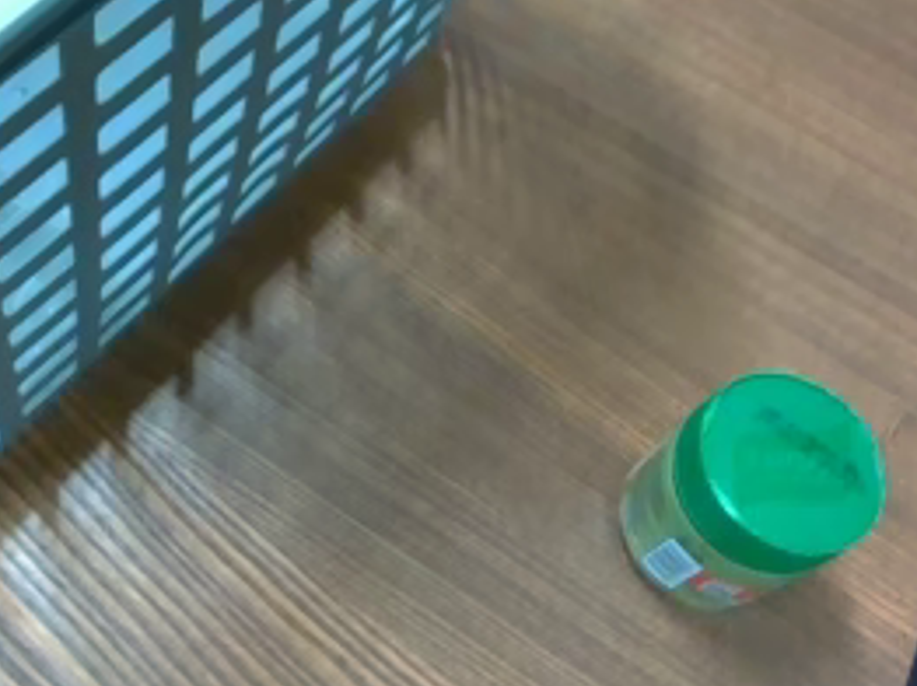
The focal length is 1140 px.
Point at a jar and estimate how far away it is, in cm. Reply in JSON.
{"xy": [754, 495], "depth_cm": 37.4}
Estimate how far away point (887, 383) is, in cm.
49.9
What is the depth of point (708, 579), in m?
0.406
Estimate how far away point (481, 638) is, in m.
0.424
